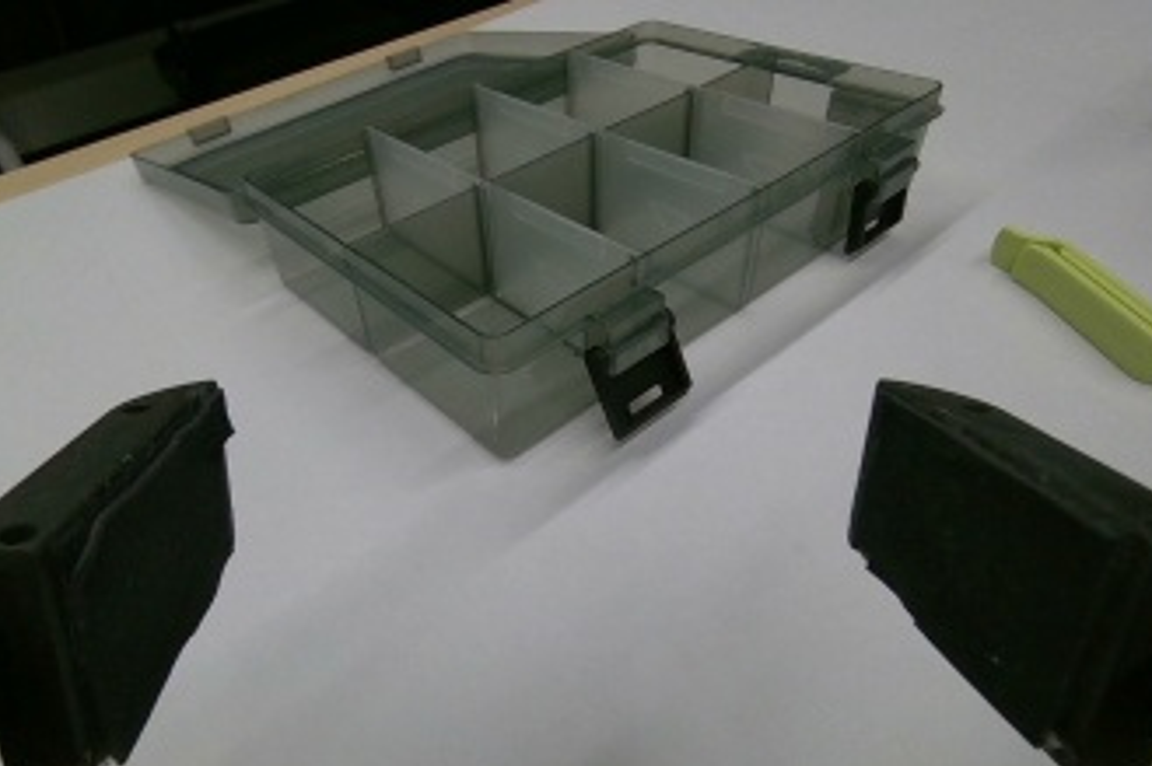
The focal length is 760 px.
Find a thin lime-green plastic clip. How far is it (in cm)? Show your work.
Location: (1122, 323)
Edges: (1072, 323), (1110, 273)
Size in the image = √((1110 − 1072)² + (323 − 273)²) = 63 px
True size ≈ 1.7 cm
Distance from the camera = focal length × true size / size in the image = 760 × 1.7 / 63 = 20.5 cm
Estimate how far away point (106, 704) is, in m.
0.07
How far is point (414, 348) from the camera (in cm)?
21.1
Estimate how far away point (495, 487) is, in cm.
19.2
